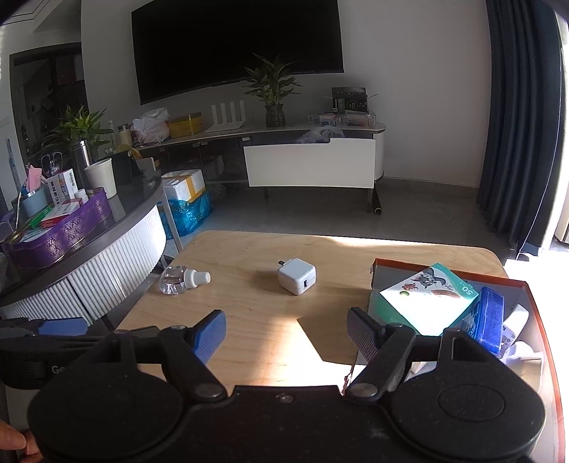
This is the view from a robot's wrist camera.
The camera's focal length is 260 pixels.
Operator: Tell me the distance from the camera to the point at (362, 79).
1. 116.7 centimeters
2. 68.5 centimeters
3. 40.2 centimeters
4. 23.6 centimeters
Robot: 1.
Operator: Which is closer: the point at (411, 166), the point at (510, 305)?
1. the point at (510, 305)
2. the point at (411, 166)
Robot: 1.
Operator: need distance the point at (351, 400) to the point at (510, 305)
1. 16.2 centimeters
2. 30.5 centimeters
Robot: 2.
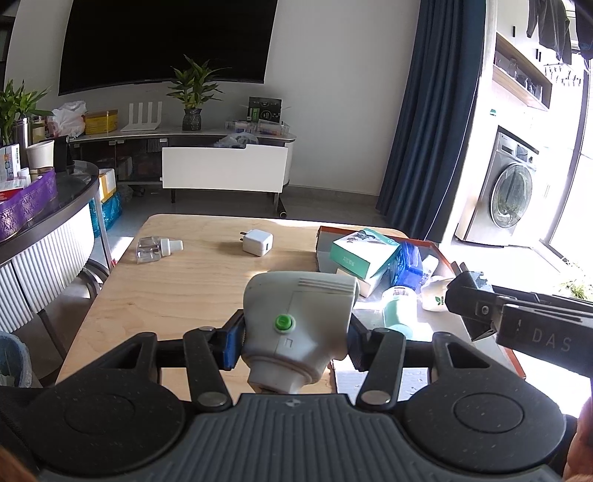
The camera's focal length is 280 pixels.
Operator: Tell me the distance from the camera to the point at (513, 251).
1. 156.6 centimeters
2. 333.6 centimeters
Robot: 1.
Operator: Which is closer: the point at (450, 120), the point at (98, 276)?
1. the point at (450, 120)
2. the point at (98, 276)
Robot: 2.
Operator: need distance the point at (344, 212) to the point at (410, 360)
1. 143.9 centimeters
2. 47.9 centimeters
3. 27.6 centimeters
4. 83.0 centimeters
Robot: 1.
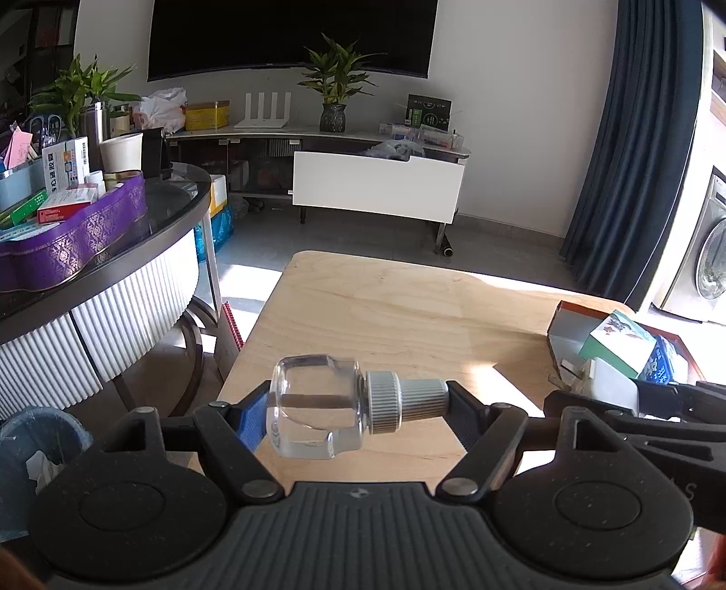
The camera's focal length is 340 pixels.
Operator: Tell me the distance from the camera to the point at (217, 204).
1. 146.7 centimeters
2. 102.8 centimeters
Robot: 2.
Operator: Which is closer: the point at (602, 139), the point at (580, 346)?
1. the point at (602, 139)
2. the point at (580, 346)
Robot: 2.
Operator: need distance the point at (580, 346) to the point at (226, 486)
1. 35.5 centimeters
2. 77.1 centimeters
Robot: 1.
